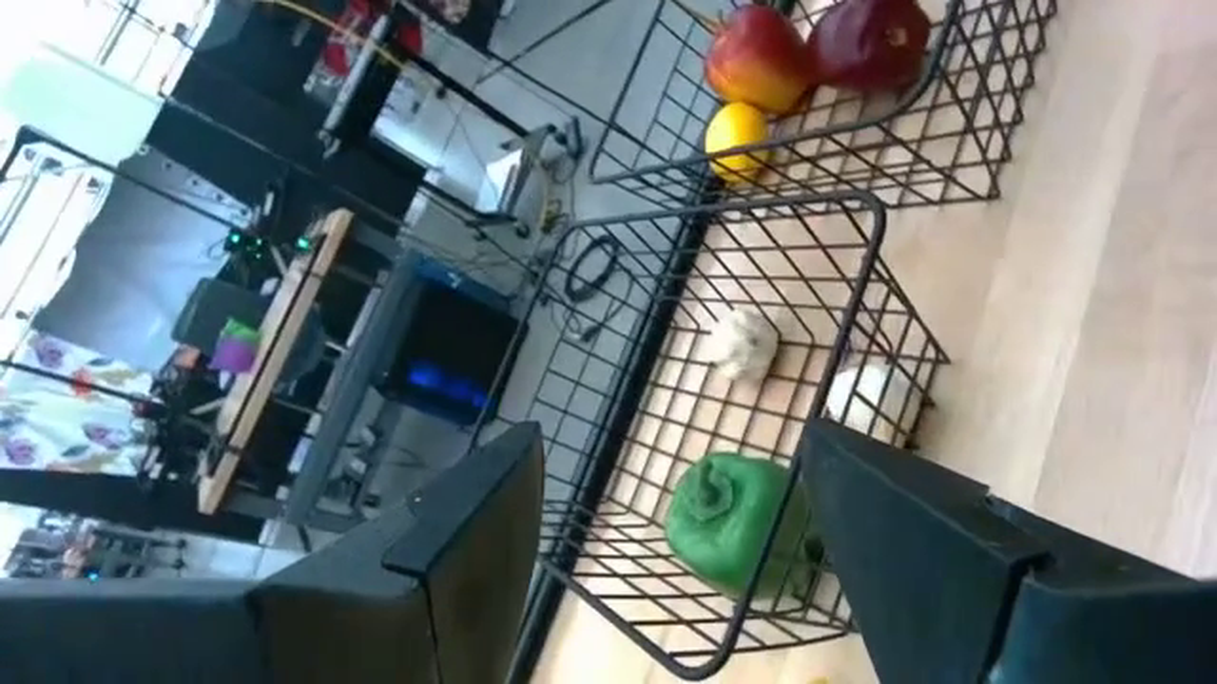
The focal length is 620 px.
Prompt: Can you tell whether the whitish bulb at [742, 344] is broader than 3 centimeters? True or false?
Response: True.

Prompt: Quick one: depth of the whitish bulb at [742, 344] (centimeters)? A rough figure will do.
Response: 41 centimeters.

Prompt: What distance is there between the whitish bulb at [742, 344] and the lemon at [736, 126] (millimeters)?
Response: 199 millimeters.

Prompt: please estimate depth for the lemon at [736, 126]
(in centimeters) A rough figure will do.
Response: 50 centimeters.

